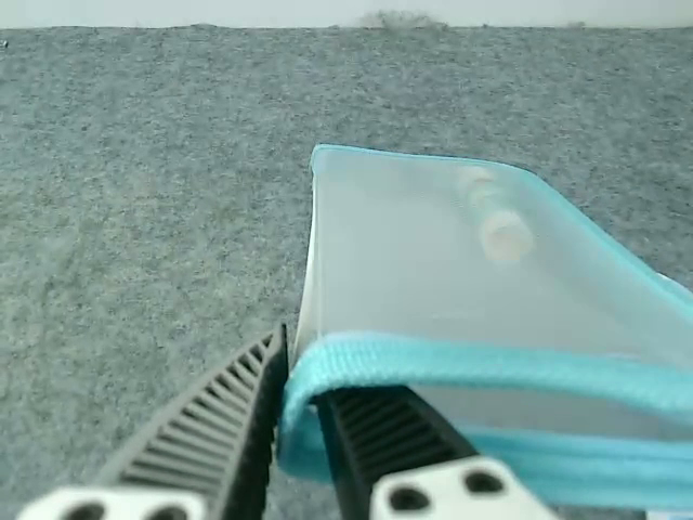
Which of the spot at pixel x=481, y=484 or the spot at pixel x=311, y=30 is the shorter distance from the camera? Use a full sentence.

Comparing the spot at pixel x=481, y=484 with the spot at pixel x=311, y=30, the nearer to the camera is the spot at pixel x=481, y=484.

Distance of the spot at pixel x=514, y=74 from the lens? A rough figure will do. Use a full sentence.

Along the camera's viewing axis, the spot at pixel x=514, y=74 is 13 inches out.

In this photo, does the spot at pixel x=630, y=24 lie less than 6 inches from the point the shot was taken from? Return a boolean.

False

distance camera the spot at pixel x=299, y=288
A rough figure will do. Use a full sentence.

The spot at pixel x=299, y=288 has a depth from the camera of 9 inches.

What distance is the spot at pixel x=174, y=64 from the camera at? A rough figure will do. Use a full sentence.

Seen from the camera, the spot at pixel x=174, y=64 lies at a depth of 13 inches.

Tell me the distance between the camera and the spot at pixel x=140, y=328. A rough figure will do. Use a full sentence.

The spot at pixel x=140, y=328 lies at roughly 9 inches from the camera.

